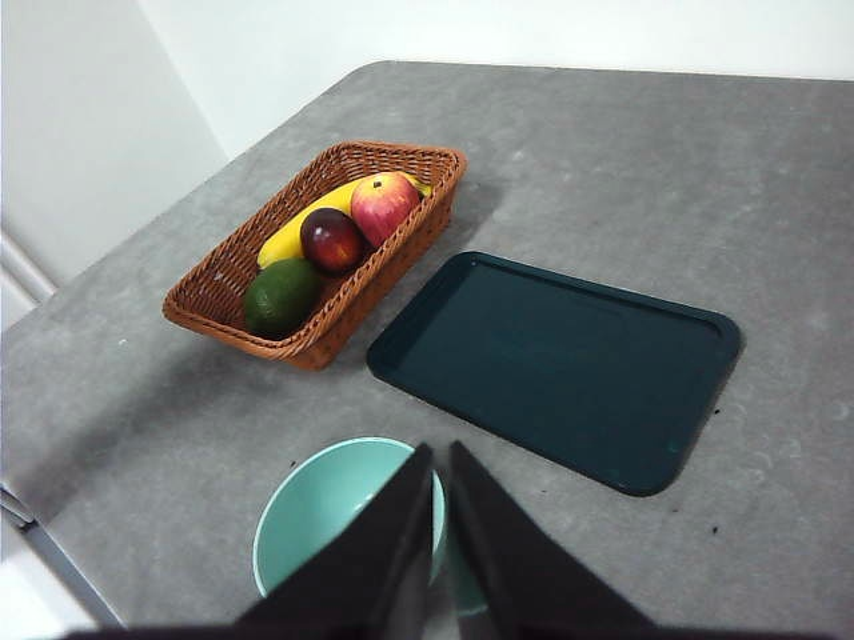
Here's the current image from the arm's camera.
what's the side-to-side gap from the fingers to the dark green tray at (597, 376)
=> Just about 4.7 inches to the right.
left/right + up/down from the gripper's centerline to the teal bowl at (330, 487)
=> About 2.8 inches to the left and 7.0 inches down.
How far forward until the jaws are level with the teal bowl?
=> About 9.0 inches along the axis.
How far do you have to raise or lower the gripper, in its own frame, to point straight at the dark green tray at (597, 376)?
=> The up/down move of the end effector in its own frame that lines it up with the dark green tray at (597, 376) is 5.2 inches down.
